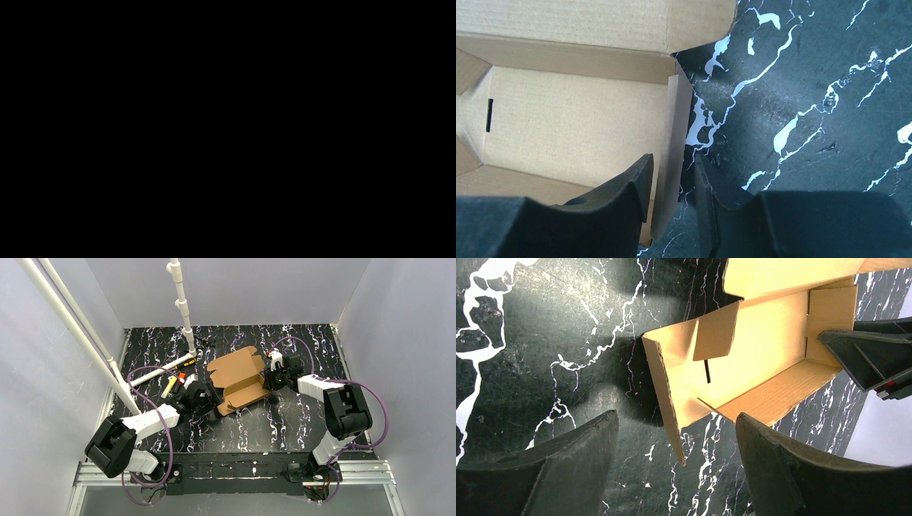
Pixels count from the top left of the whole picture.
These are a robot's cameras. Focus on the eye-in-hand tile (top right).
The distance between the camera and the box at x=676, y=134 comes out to 0.13 m.
